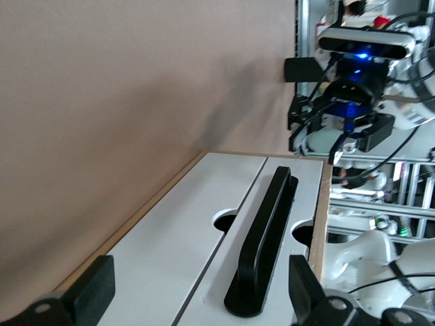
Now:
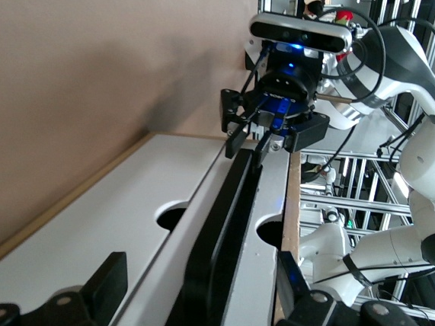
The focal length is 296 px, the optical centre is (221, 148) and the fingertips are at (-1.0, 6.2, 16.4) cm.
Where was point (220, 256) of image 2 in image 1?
[263, 250]
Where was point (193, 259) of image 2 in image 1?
[245, 250]
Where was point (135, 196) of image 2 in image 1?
[195, 205]
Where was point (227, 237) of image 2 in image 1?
[268, 237]
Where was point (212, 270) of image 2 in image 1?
[258, 258]
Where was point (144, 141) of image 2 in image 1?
[198, 159]
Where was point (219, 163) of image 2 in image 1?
[262, 177]
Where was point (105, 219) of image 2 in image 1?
[174, 224]
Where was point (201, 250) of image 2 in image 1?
[250, 244]
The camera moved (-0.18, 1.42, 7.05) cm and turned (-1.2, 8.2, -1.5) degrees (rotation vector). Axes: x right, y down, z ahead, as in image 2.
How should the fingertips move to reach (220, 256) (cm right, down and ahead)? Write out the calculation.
In image 1: (263, 250)
Lens distortion: small, but the shift is too small to rely on once the turn is undone
Estimated depth ≈ 19.7 cm
Right of the camera = (x - centre x) × depth / focal length = (220 - 221) × 19.7 / 296 = -0.1 cm
Down from the camera = (y - centre y) × depth / focal length = (256 - 148) × 19.7 / 296 = 7.2 cm
Offset = (right, down, depth) - fingertips = (-0.1, 7.2, 19.7) - (-1.0, 6.2, 16.4) = (0.9, 1.0, 3.3) cm
Between the fingers? no
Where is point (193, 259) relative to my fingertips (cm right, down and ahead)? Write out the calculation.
In image 1: (245, 250)
Lens distortion: small
With the camera's turn undone = (245, 250) rotated by (1.2, -8.2, 1.5) degrees = (200, 243)
Shift in y = 243 - 259 = -16 px
Pixels from centre = 243 - 148 = 95 px
Depth = (focal length × move down - pixels from centre × move ahead) / shift = (296 × 1.42 - 95 × 7.05) / (-16) = (420.32 - 669.75) / (-16) = -249.43 / (-16) = 15.6 cm
Right of the camera = (x - centre x) × depth / focal length = (193 - 221) × 15.6 / 296 = -1.5 cm
Down from the camera = (y - centre y) × depth / focal length = (259 - 148) × 15.6 / 296 = 5.8 cm
Offset = (right, down, depth) - fingertips = (-1.5, 5.8, 15.6) - (-1.0, 6.2, 16.4) = (-0.5, -0.4, -0.8) cm
Between the fingers? yes
